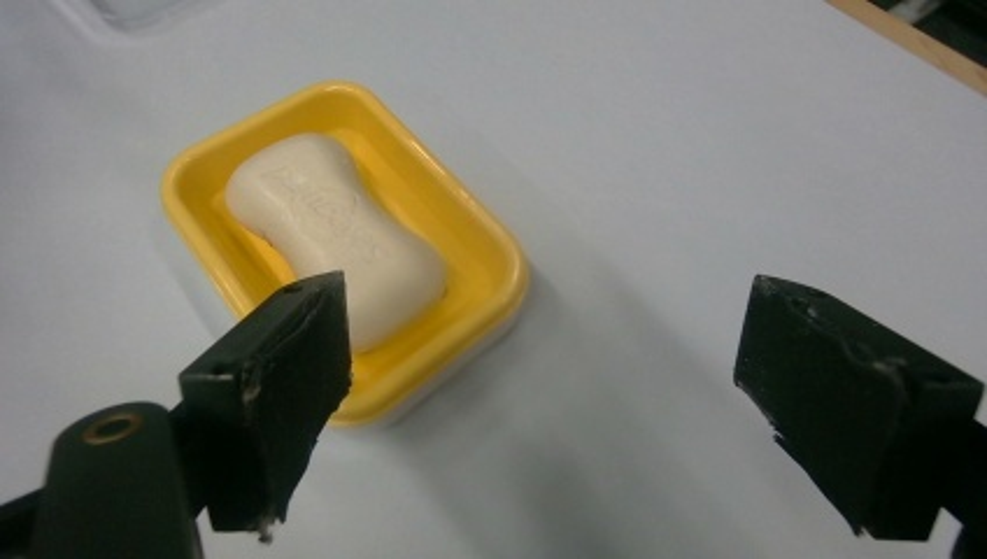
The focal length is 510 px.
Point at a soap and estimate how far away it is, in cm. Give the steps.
Pixel: (299, 201)
Edges: (296, 271), (374, 201)
Size in the image = √((374 − 296)² + (271 − 201)²) = 105 px
True size ≈ 3.7 cm
Depth = focal length × true size / size in the image = 510 × 3.7 / 105 = 18.0 cm
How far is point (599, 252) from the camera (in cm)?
22.8
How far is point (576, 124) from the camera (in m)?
0.262
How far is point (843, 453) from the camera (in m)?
0.071
